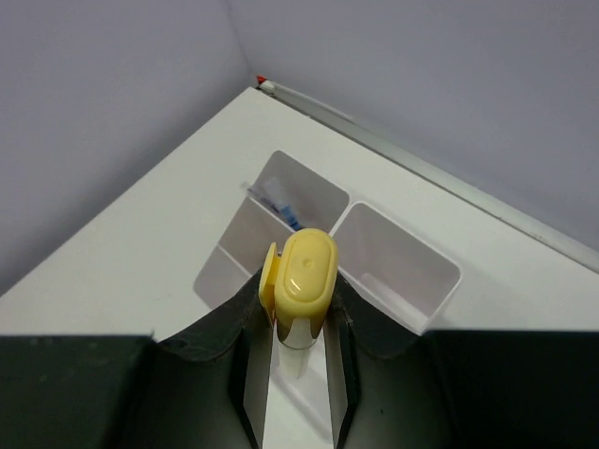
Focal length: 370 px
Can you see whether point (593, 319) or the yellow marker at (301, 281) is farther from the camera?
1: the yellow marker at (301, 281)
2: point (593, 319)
2
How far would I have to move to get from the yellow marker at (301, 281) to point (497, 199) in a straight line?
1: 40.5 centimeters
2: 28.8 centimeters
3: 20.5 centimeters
1
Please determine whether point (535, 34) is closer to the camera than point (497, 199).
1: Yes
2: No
1
